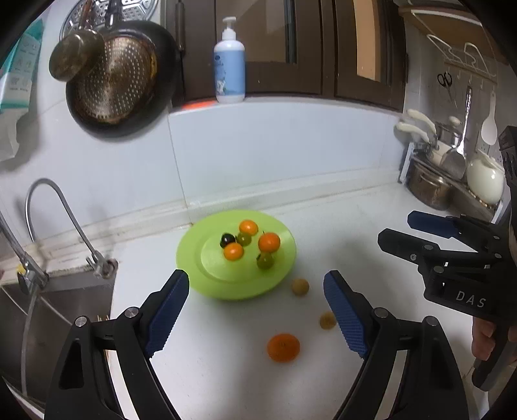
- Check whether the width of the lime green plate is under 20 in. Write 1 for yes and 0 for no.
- 1
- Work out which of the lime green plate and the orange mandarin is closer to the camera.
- The orange mandarin.
